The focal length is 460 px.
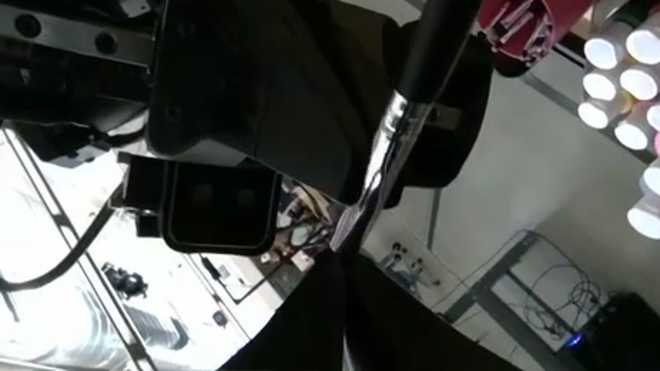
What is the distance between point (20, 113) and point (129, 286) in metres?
3.994

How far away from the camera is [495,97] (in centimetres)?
228.5

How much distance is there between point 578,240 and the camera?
259.5 centimetres

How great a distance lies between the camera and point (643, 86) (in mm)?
334

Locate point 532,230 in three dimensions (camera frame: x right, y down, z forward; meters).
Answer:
(1.274, 0.285, 2.959)

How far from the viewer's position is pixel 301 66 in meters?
0.117

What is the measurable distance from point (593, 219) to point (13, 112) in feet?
8.581

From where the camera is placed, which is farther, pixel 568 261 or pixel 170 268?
pixel 170 268

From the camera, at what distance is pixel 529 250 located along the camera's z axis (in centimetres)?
303.9

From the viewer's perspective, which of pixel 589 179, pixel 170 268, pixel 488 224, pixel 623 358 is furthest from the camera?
pixel 170 268

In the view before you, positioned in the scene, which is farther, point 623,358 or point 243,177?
point 623,358

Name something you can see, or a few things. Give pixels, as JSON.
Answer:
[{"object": "thin paintbrush", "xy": [399, 116]}]

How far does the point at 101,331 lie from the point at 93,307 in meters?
0.195

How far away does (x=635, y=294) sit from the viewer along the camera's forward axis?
2.507m

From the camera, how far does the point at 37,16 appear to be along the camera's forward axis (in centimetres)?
13.4

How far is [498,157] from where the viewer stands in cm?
267.7

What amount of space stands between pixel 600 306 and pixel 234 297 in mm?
2930

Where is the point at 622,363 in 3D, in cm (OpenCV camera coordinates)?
(149.3, 90.9, 238.6)
